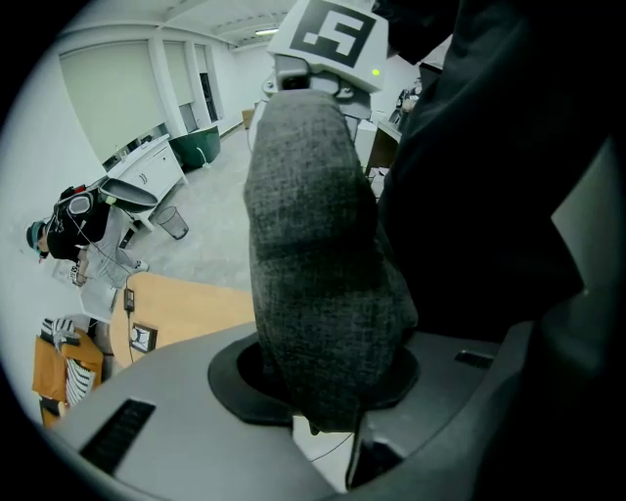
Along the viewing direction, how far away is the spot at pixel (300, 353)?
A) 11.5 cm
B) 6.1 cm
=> B
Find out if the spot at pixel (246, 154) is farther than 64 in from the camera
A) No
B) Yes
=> B
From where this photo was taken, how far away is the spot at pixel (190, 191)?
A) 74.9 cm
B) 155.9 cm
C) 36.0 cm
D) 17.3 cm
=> B
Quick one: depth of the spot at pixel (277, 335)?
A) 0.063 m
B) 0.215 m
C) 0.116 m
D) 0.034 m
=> A
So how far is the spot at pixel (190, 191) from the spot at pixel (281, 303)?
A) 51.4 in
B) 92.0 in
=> B
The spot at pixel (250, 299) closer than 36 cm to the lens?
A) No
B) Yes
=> A
